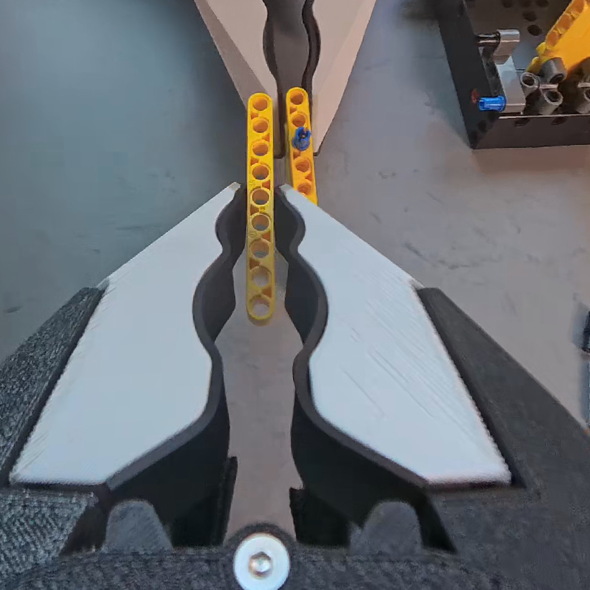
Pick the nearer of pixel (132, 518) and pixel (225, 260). pixel (132, 518)
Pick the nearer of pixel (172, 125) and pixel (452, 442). pixel (452, 442)
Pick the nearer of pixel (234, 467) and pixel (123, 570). pixel (123, 570)
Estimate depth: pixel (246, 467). around 17.8cm
